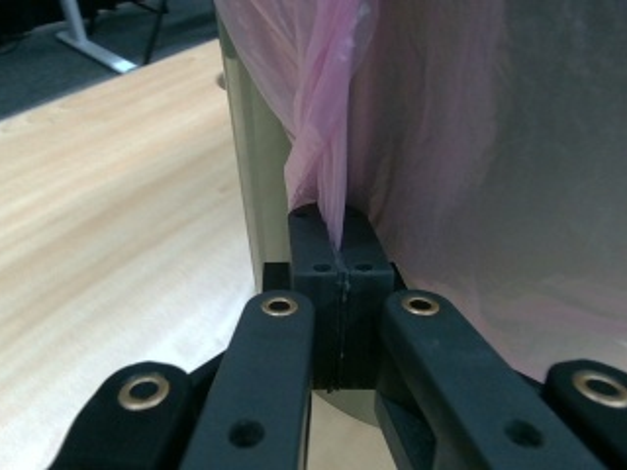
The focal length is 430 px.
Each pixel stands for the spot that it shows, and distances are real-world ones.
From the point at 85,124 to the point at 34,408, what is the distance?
22.5 centimetres

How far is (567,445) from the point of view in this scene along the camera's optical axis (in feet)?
0.161

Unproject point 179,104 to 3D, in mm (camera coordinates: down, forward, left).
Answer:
(-110, 353, 114)

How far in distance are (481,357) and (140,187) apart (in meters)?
0.262

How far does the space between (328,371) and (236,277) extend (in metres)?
0.156

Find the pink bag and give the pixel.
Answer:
(481, 177)

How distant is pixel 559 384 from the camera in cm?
6.0

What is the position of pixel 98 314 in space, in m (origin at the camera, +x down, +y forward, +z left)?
(0.041, 0.211, 0.110)

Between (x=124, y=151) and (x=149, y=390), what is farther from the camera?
(x=124, y=151)

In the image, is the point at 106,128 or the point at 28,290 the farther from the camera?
the point at 106,128

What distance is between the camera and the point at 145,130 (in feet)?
1.063

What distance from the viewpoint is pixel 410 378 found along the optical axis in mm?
68

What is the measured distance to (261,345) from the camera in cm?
6.5

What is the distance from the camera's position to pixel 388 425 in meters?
0.079

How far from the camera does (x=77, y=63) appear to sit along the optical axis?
1696mm

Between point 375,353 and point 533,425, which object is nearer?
point 533,425

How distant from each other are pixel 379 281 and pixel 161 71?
1.250 ft

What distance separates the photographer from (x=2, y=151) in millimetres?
291
